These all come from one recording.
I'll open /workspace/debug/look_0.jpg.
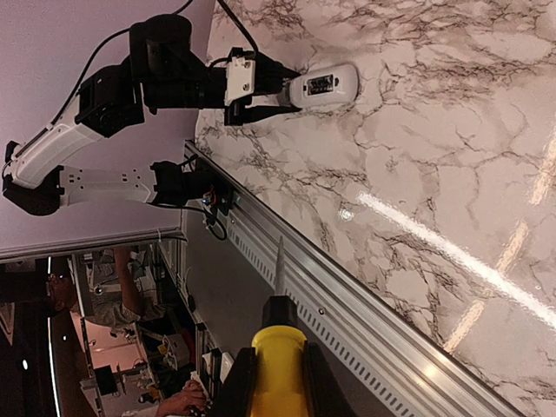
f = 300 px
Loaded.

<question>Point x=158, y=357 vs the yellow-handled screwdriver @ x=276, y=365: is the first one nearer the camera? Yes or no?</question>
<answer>no</answer>
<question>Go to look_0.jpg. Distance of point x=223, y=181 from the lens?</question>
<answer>The z-distance from the camera to point x=223, y=181 is 0.619 meters.</answer>
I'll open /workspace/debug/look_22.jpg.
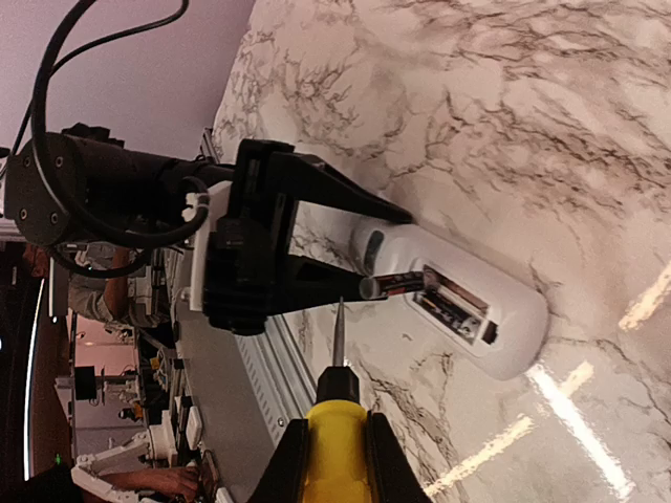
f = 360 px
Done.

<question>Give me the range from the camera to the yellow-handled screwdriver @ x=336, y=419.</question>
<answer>The camera sees the yellow-handled screwdriver @ x=336, y=419 at a depth of 0.085 meters.</answer>
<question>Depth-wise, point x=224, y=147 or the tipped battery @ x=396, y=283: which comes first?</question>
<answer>Comparing point x=224, y=147 with the tipped battery @ x=396, y=283, the nearer to the camera is the tipped battery @ x=396, y=283.</answer>
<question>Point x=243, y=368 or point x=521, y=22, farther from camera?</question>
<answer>Ranking point x=243, y=368 and point x=521, y=22 by depth, the farther comes out as point x=243, y=368.</answer>
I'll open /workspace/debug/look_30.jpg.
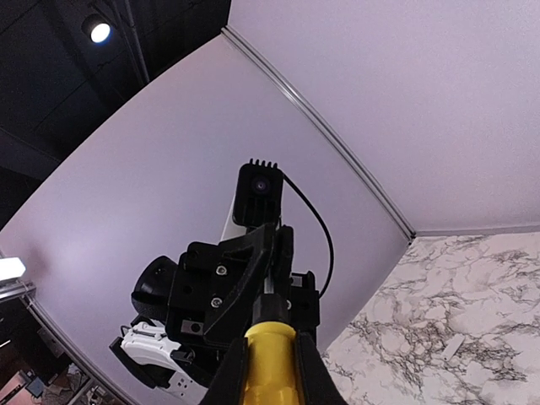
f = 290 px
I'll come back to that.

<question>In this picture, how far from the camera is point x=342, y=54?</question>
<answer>The z-distance from the camera to point x=342, y=54 is 0.629 meters.</answer>
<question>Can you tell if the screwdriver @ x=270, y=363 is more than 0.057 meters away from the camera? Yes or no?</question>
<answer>yes</answer>
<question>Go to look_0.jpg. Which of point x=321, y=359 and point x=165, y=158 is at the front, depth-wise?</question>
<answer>Out of point x=321, y=359 and point x=165, y=158, closest to the camera is point x=321, y=359.</answer>
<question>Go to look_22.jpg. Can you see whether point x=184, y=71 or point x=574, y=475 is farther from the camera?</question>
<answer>Of point x=184, y=71 and point x=574, y=475, the more remote from the camera is point x=184, y=71.</answer>
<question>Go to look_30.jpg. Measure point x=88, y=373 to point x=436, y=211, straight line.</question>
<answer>In the real scene, point x=88, y=373 and point x=436, y=211 are separated by 1.129 meters, point to point.</answer>
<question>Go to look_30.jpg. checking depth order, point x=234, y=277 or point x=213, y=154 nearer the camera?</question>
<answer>Of point x=234, y=277 and point x=213, y=154, the one in front from the camera's view is point x=234, y=277.</answer>
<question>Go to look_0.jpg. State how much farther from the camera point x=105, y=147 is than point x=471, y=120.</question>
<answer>Relative to the camera, point x=105, y=147 is deeper than point x=471, y=120 by 0.474 meters.</answer>
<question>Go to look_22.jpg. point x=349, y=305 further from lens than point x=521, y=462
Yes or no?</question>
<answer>yes</answer>
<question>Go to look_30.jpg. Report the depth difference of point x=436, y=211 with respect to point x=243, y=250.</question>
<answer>The extra depth of point x=436, y=211 over point x=243, y=250 is 0.599 meters.</answer>
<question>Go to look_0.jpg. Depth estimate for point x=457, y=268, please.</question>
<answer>Point x=457, y=268 has a depth from the camera of 0.244 meters.</answer>
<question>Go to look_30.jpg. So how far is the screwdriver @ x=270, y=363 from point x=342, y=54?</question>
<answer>The distance from the screwdriver @ x=270, y=363 to point x=342, y=54 is 0.708 meters.</answer>
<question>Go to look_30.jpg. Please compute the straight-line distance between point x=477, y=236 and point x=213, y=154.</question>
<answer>Point x=477, y=236 and point x=213, y=154 are 0.762 meters apart.</answer>
